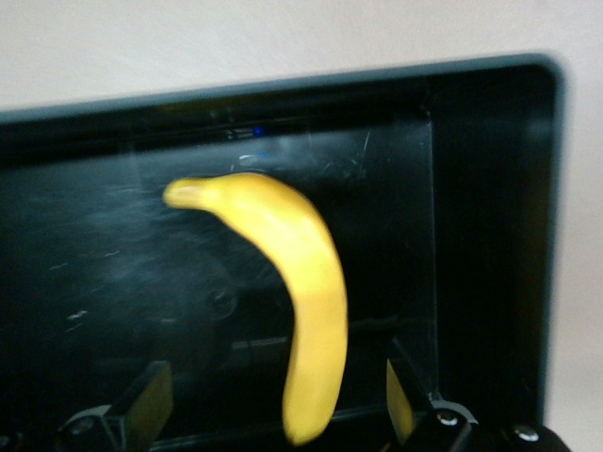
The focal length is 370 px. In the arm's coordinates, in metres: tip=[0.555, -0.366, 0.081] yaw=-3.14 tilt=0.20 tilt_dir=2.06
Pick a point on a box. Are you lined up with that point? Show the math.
Box: at (490, 236)
Where the gripper would land: (277, 289)
Error right in the picture: about 0.112 m
Error up in the picture: about 0.049 m
Picture right, in the arm's axes = (cos(yaw), sin(yaw)) = (cos(-3.14), sin(-3.14)) = (-1.000, -0.002)
Picture up, in the arm's axes = (-sin(yaw), cos(yaw)) = (0.002, -1.000)
Move = error right * picture right + error up * picture up = 0.112 * (-1.000, -0.002) + 0.049 * (0.002, -1.000) = (-0.112, -0.049) m
New position = tip + move = (0.555, -0.366) + (-0.112, -0.049) = (0.443, -0.415) m
Distance to move = sqrt((-0.112)^2 + (-0.049)^2) = 0.122 m
Lined up (within 0.02 m)? 0.122 >= 0.02, so no
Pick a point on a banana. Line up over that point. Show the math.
Banana: at (301, 282)
Where the gripper would land: (277, 289)
Error right in the picture: about 0.014 m
Error up in the picture: about 0.020 m
Picture right, in the arm's axes = (cos(yaw), sin(yaw)) = (cos(-3.14), sin(-3.14)) = (-1.000, -0.002)
Picture up, in the arm's axes = (-sin(yaw), cos(yaw)) = (0.002, -1.000)
Move = error right * picture right + error up * picture up = 0.014 * (-1.000, -0.002) + 0.020 * (0.002, -1.000) = (-0.014, -0.020) m
New position = tip + move = (0.555, -0.366) + (-0.014, -0.020) = (0.541, -0.386) m
Distance to move = sqrt((-0.014)^2 + (-0.020)^2) = 0.024 m
Lined up already (within 0.02 m)? 0.024 >= 0.02, so no
